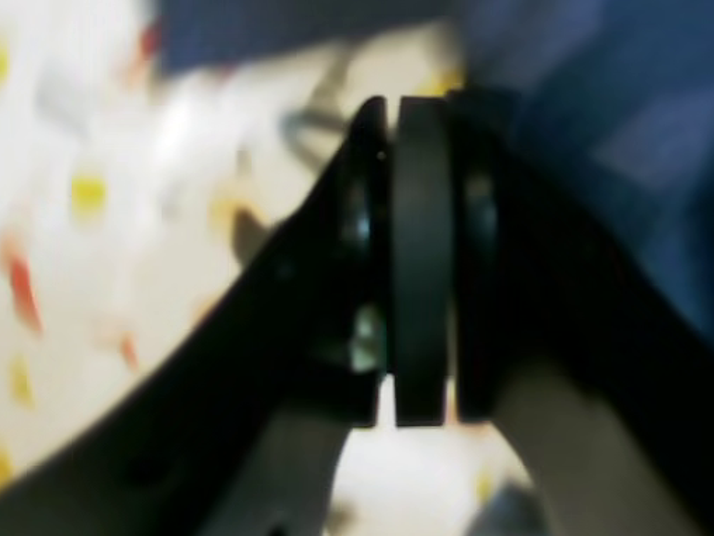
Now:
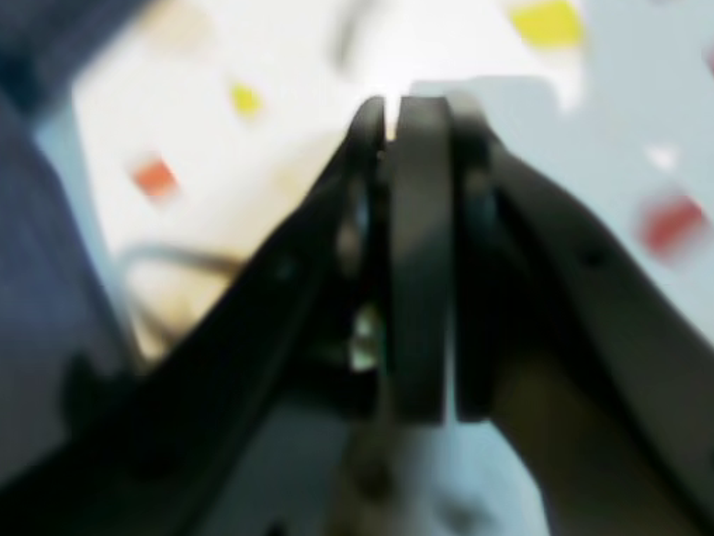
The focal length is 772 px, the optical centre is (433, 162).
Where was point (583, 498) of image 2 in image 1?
on the gripper
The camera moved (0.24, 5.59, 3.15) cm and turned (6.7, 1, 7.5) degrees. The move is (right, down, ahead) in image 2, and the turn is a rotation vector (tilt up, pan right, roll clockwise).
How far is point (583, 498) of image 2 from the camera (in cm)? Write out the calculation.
Match in image 1: it moves with the camera, so can't triangulate
Estimated depth ~ 7.3 cm
